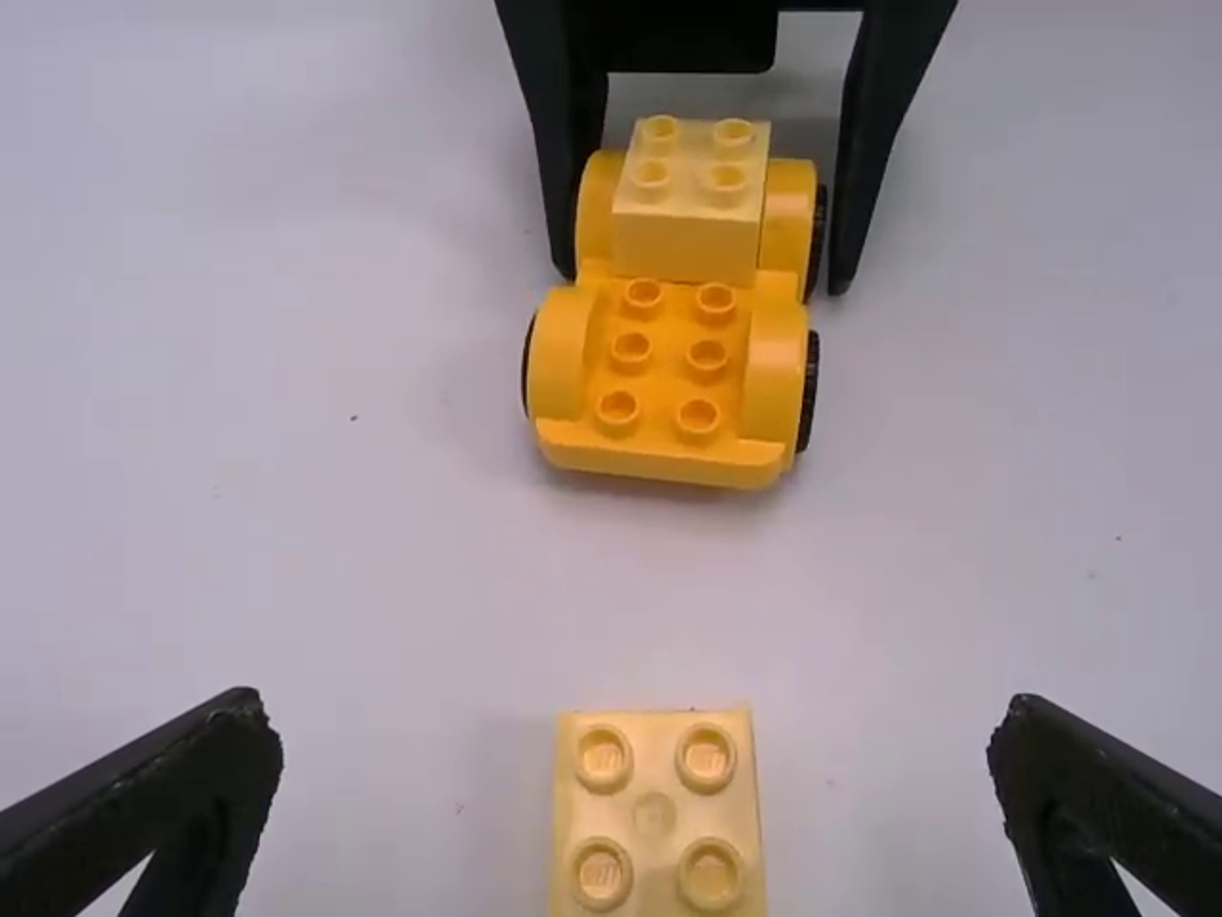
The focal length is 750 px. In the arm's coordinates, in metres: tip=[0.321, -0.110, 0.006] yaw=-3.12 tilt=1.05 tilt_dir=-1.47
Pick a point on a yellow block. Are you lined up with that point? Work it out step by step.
Yellow block: pixel (655, 820)
Spot straight below the gripper: (652, 777)
Gap right in the picture ~ 0.001 m
Gap up in the picture ~ -0.006 m
Picture right, in the arm's axes = (cos(yaw), sin(yaw)) = (cos(-3.12), sin(-3.12)) = (-1.000, -0.022)
Picture up, in the arm's axes = (-sin(yaw), cos(yaw)) = (0.022, -1.000)
Move = gap right * picture right + gap up * picture up = 0.001 * (-1.000, -0.022) + (-0.006) * (0.022, -1.000) = (-0.001, 0.006) m
Goal = tip + move = (0.321, -0.110) + (-0.001, 0.006) = (0.320, -0.104) m
Distance to move = sqrt((-0.001)**2 + 0.006**2) = 0.006 m
Lined up (within 0.02 m)? 0.006 < 0.02, so yes
